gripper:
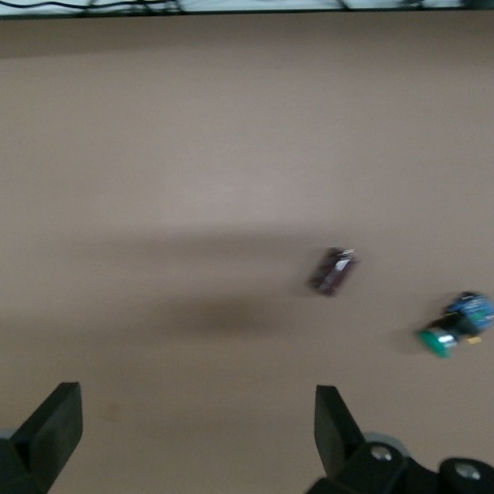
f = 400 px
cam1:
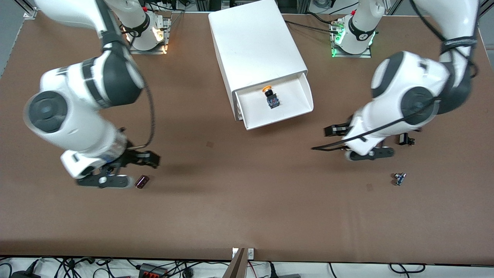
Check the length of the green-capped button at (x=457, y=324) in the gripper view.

3.3 inches

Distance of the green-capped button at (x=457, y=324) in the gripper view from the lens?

17.2 inches

